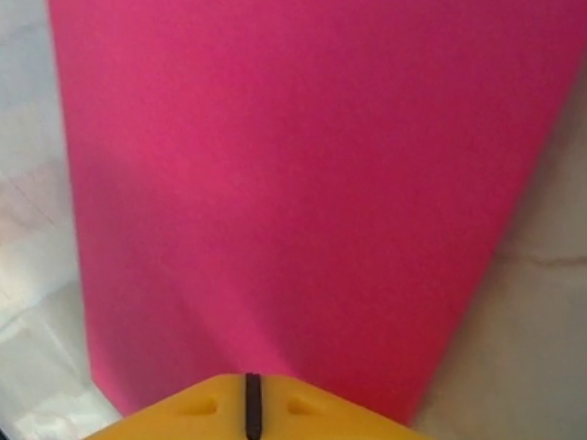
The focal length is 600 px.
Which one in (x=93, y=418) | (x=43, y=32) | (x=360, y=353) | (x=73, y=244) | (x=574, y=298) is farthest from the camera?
(x=93, y=418)

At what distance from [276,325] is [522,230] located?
51 millimetres

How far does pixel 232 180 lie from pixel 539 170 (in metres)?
0.049

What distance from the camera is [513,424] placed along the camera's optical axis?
7.9 cm

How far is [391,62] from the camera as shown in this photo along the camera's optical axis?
67mm

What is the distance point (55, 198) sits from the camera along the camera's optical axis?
152 millimetres

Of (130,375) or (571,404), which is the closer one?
(571,404)

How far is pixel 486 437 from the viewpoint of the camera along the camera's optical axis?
0.083m

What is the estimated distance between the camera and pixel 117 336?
0.534ft

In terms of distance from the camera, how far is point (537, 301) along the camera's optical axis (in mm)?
68

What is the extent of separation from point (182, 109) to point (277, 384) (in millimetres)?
46

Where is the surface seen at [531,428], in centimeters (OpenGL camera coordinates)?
(2.9, -2.6, -7.7)

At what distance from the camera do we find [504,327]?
0.240 feet

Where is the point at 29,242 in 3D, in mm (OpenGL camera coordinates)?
(-83, -7, -182)

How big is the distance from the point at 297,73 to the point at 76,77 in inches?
2.40

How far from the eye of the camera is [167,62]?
0.094 m

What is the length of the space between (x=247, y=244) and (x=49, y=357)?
15.6cm

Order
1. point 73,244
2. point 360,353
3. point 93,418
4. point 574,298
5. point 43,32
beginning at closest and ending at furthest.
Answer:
point 574,298
point 360,353
point 43,32
point 73,244
point 93,418

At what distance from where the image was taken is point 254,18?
0.254ft

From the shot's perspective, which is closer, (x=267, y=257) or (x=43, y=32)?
(x=267, y=257)

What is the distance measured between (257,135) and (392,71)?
2.6cm

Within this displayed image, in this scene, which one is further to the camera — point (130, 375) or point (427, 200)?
point (130, 375)

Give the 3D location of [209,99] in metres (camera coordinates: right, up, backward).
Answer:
(-0.013, 0.019, -0.091)
